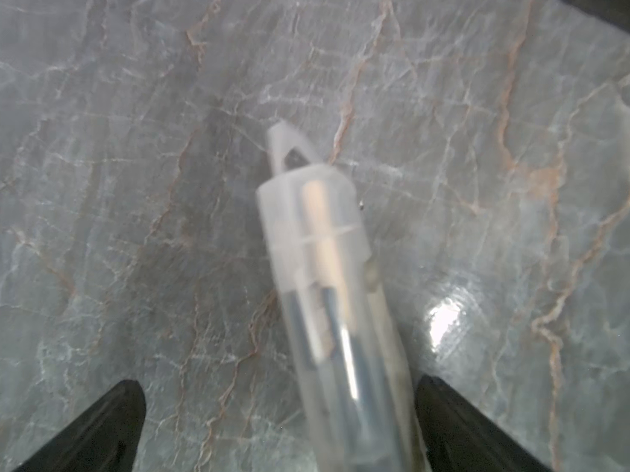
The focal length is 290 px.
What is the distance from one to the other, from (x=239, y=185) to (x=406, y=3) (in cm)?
8.8

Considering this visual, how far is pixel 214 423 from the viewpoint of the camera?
4.30 inches

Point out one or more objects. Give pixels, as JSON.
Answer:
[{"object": "clear capped tube", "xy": [323, 263]}]

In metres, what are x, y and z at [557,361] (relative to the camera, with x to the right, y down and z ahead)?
(0.079, 0.039, 0.107)

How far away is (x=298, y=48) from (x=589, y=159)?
10.6 centimetres

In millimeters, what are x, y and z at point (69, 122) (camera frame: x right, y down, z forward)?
(-105, -46, 109)

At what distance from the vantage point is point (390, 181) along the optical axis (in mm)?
107

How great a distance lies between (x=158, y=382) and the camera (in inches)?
4.30

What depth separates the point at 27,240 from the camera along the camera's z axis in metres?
0.110

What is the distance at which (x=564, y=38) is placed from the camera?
0.353 feet

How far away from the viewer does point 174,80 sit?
0.356 ft

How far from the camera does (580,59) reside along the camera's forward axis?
0.107m

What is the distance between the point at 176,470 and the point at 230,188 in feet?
0.350

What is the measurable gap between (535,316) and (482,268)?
22 mm

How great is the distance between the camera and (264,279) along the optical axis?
0.108 meters
